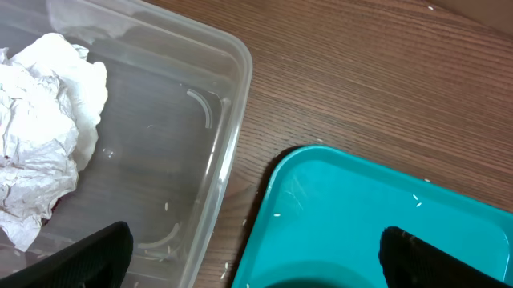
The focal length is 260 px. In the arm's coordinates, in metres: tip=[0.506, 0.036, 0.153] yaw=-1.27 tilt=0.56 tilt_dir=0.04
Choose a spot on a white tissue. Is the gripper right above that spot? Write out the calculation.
White tissue: at (52, 84)
Spot straight below the gripper: (230, 193)
Gap right in the picture ≈ -0.131 m
Gap up in the picture ≈ 0.084 m
Picture right, in the arm's axes = (cos(yaw), sin(yaw)) = (cos(-1.27), sin(-1.27)) = (0.296, -0.955)
Picture up, in the arm's axes = (-sin(yaw), cos(yaw)) = (0.955, 0.296)
Move = gap right × picture right + gap up × picture up = -0.131 × (0.296, -0.955) + 0.084 × (0.955, 0.296) = (0.041, 0.150) m
Target = tip + move = (0.506, 0.036) + (0.041, 0.150) = (0.547, 0.186) m
Distance to move = √(0.041² + 0.150²) = 0.156 m
Lined up (within 0.02 m)? 0.156 ≥ 0.02, so no
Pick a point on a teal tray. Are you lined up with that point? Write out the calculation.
Teal tray: at (337, 197)
Spot straight below the gripper: (230, 193)
Gap right in the picture ≈ 0.108 m
Gap up in the picture ≈ -0.004 m
Picture right, in the arm's axes = (cos(yaw), sin(yaw)) = (cos(-1.27), sin(-1.27)) = (0.296, -0.955)
Picture up, in the arm's axes = (-sin(yaw), cos(yaw)) = (0.955, 0.296)
Move = gap right × picture right + gap up × picture up = 0.108 × (0.296, -0.955) + (-0.004) × (0.955, 0.296) = (0.028, -0.104) m
Target = tip + move = (0.506, 0.036) + (0.028, -0.104) = (0.534, -0.068) m
Distance to move = √(0.028² + (-0.104)²) = 0.108 m
Lined up (within 0.02 m)? 0.108 ≥ 0.02, so no
